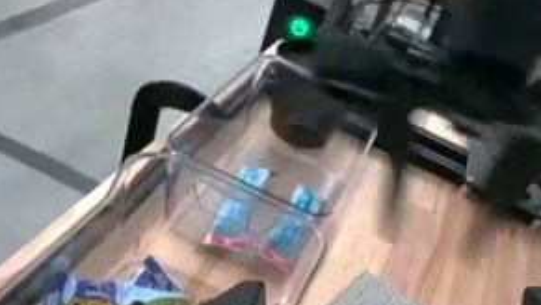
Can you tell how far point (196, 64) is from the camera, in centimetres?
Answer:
273.9 centimetres
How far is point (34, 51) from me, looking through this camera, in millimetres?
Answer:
2472 millimetres
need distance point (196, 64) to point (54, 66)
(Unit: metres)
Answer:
0.583 metres
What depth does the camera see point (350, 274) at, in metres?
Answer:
0.608 metres
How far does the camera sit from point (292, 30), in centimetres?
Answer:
246.8 centimetres
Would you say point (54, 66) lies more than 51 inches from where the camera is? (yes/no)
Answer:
yes
